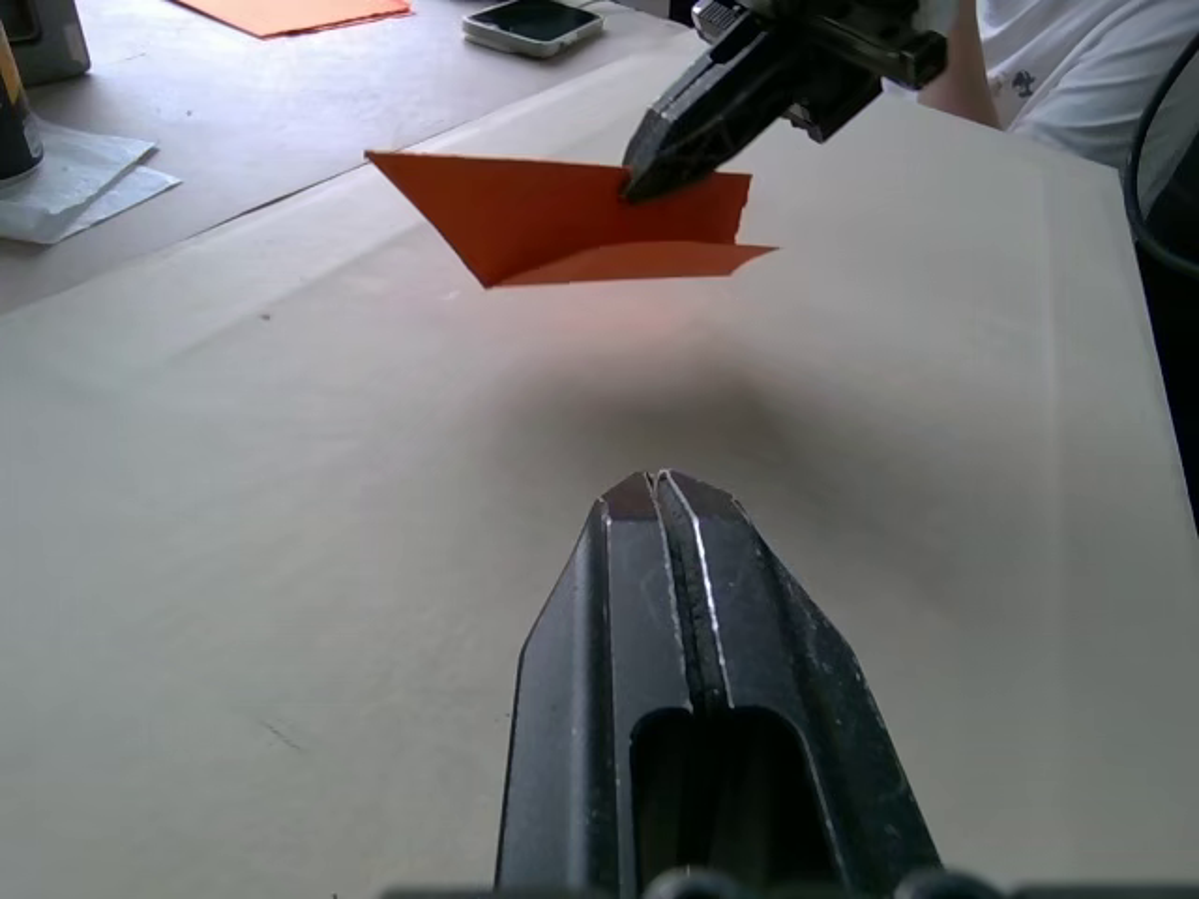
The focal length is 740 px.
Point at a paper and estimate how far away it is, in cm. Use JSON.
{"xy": [521, 220], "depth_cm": 23.7}
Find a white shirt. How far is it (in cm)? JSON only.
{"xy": [1076, 66], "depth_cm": 74.5}
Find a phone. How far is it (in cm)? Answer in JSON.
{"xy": [538, 29], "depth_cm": 52.4}
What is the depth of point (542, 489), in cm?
23.5
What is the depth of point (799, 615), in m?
0.068
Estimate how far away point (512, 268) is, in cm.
25.0
